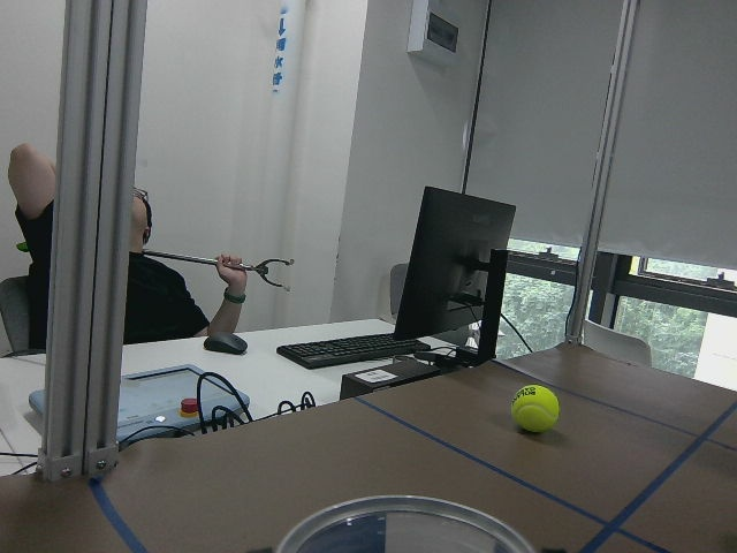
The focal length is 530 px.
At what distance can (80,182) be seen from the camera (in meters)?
0.479

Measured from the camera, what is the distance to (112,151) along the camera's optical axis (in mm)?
492

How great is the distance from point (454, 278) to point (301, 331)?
56.9 cm

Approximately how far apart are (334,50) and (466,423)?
2074 mm

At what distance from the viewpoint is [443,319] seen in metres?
1.212

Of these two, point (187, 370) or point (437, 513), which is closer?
point (437, 513)

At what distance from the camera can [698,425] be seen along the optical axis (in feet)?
2.977

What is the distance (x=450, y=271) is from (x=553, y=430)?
46.2 centimetres

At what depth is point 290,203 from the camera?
103.39 inches

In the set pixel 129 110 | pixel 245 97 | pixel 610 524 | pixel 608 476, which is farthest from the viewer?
pixel 245 97

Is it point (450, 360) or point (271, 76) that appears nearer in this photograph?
point (450, 360)

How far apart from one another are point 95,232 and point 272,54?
2.445 meters

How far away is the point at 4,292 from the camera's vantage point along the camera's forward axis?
1423 millimetres

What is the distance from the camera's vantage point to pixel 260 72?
2651mm

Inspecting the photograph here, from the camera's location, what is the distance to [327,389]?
112.7cm

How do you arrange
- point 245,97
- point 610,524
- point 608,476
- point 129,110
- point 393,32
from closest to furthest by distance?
point 129,110 → point 610,524 → point 608,476 → point 393,32 → point 245,97

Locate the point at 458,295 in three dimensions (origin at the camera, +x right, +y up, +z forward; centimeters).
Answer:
(20.9, -3.9, 123.7)

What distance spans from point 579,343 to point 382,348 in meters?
0.512

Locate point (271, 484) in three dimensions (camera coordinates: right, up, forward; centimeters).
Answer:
(-10.2, -21.5, 55.9)

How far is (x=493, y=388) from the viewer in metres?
0.961

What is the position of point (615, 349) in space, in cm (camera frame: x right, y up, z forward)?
(91.6, -26.4, 198.2)

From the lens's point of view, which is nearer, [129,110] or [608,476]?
[129,110]

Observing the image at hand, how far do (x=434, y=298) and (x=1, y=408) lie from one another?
0.812m
